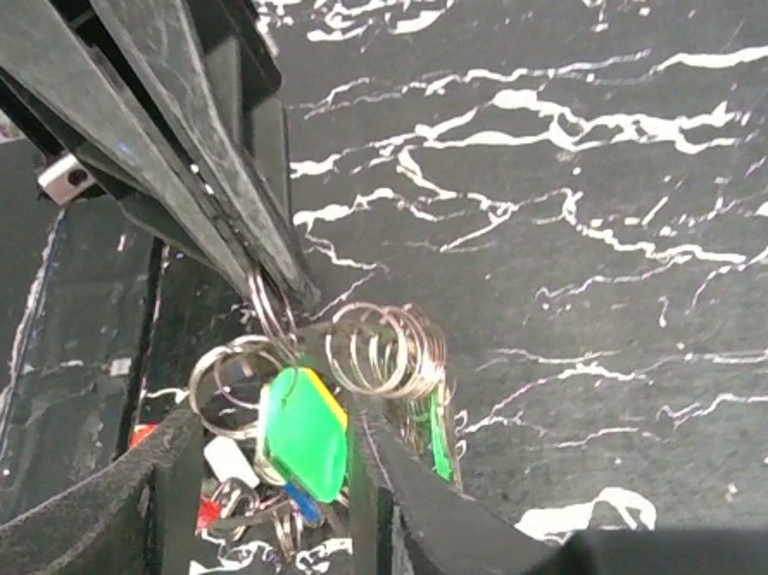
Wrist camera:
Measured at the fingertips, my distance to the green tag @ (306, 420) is 23 mm.
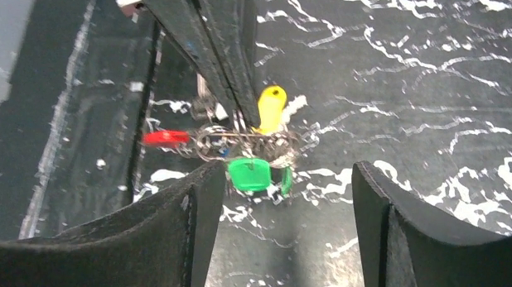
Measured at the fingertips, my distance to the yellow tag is 179 mm.
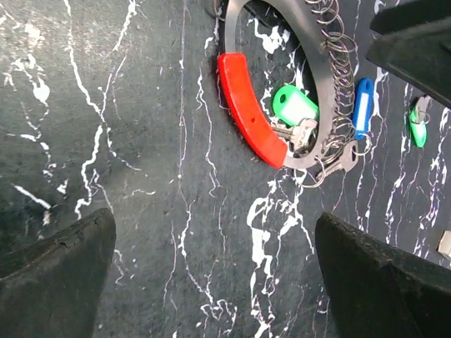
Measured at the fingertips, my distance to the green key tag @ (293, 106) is 122 mm.
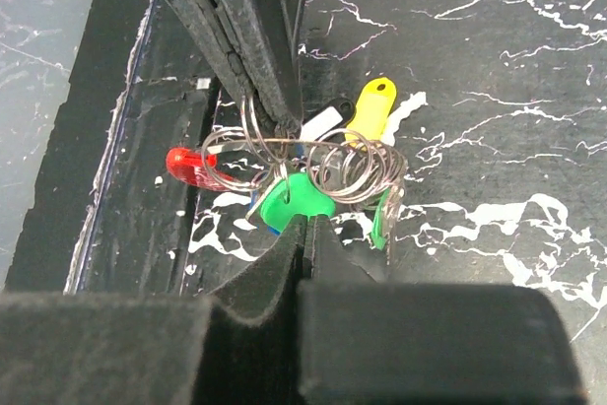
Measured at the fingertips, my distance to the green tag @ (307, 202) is 14 mm.
